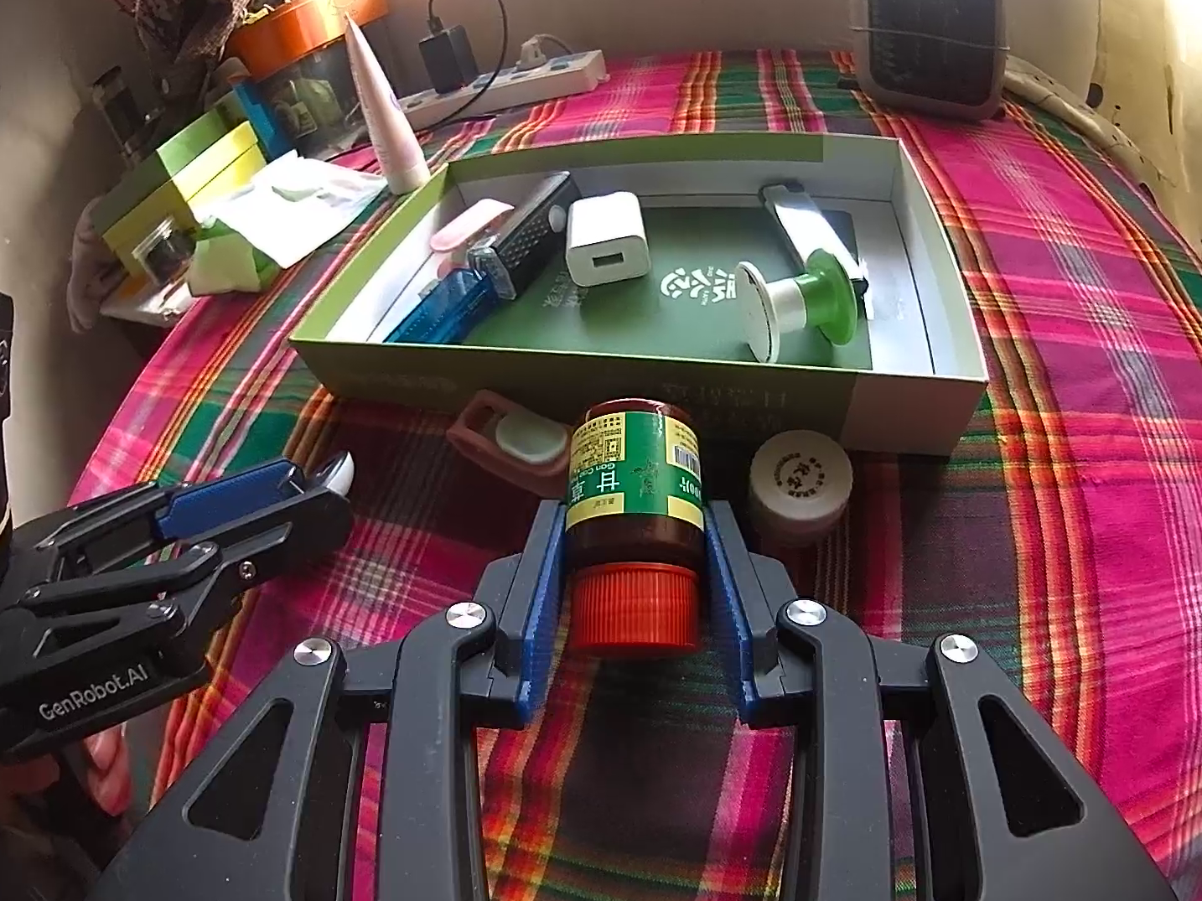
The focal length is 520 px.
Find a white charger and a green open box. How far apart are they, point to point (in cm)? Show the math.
White charger: at (608, 240), depth ≈ 19.9 cm
Green open box: at (918, 403), depth ≈ 12.0 cm
Offset in the image plane ≈ 10.5 cm
Depth offset = 19.9 − 12.0 = 7.9 cm
Distance = √(offset in the image plane² + depth offset²) = √(10.5² + 7.9²) = 13.1 cm
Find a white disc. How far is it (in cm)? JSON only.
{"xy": [511, 445], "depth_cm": 14.1}
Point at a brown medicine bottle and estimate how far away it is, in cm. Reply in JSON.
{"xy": [637, 487], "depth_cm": 10.5}
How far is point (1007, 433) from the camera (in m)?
0.13
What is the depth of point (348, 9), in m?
0.45
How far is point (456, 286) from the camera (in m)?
0.21
